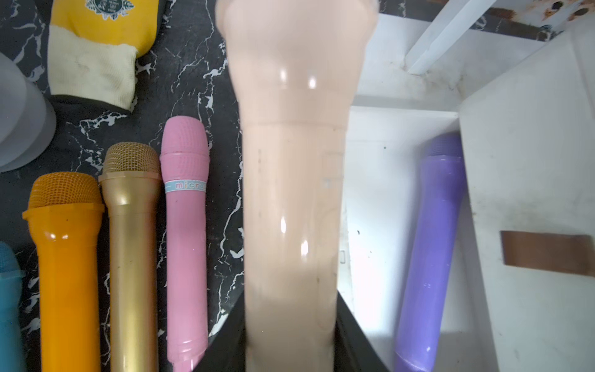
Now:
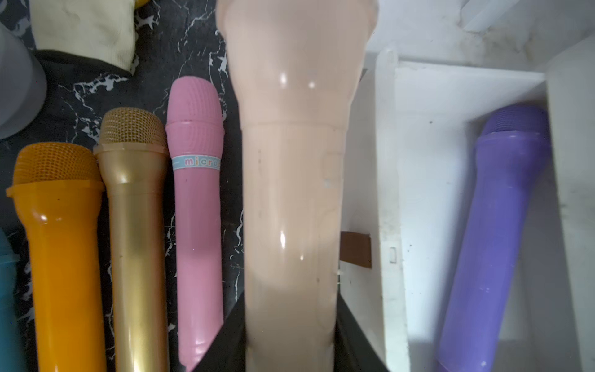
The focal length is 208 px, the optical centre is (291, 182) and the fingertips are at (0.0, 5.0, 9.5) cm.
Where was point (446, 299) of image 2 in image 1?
[403, 298]
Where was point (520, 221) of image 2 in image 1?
[452, 227]
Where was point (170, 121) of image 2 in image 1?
[164, 152]
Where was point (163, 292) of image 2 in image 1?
[154, 300]
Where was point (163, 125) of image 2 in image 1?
[158, 156]
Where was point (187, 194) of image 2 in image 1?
[177, 212]
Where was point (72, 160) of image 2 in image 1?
[79, 187]
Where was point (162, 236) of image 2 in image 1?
[154, 250]
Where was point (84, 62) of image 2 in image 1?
[91, 103]
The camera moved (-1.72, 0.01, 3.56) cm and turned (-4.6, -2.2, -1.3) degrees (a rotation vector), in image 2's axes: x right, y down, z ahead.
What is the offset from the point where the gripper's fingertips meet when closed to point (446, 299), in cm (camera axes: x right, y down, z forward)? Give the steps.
In image 1: (403, 298)
Lens distortion: small
Without the rotation = (403, 298) rotated by (4.6, 2.2, 1.3) degrees = (406, 282)
Disparity in x = 406 - 446 = -40 px
Pixels from centre = 406 - 291 = 115 px
Depth = (focal length * move right - pixels from centre * move ahead) / disparity = (208 * (-1.72) - 115 * 3.56) / (-40) = (-357.76 - 409.4) / (-40) = -767.16 / (-40) = 19.2 cm
Right of the camera ≈ 14.4 cm
Down from the camera ≈ 10.1 cm
From the fingertips = (right, down, depth) - fingertips = (14.4, 10.1, 19.2) - (0.0, 5.0, 9.5) = (14.4, 5.1, 9.7) cm
Would closing now pinch that exact spot? no
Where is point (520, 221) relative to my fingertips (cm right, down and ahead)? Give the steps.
In image 1: (452, 227)
Lens distortion: small
Without the rotation = (452, 227) rotated by (4.6, 2.2, 1.3) degrees = (462, 215)
Disparity in x = 462 - 520 = -58 px
Pixels from centre = 462 - 291 = 171 px
Depth = (focal length * move right - pixels from centre * move ahead) / disparity = (208 * (-1.72) - 171 * 3.56) / (-58) = (-357.76 - 608.76) / (-58) = -966.52 / (-58) = 16.7 cm
Right of the camera ≈ 18.5 cm
Down from the camera ≈ 3.0 cm
From the fingertips = (right, down, depth) - fingertips = (18.5, 3.0, 16.7) - (0.0, 5.0, 9.5) = (18.5, -2.0, 7.2) cm
Would closing now pinch that exact spot? no
